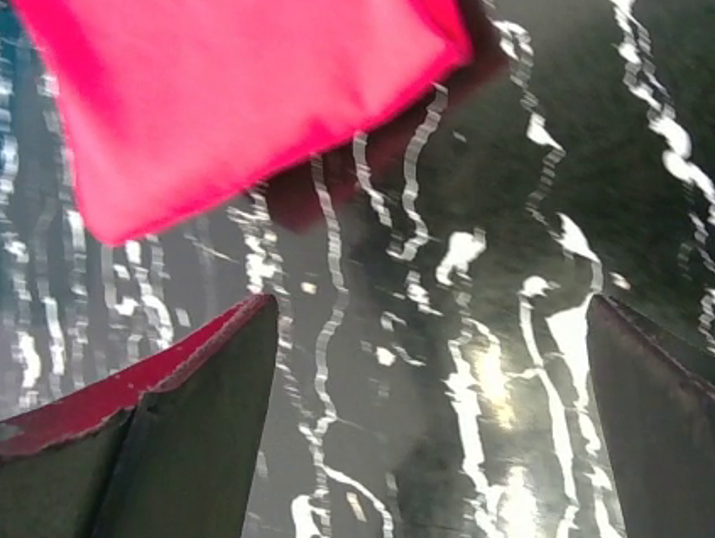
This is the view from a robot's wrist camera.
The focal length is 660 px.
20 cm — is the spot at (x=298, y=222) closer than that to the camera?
no
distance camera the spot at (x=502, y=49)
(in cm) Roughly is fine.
20 cm
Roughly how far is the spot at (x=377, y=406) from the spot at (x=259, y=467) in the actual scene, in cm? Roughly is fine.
9 cm
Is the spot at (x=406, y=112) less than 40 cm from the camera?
yes
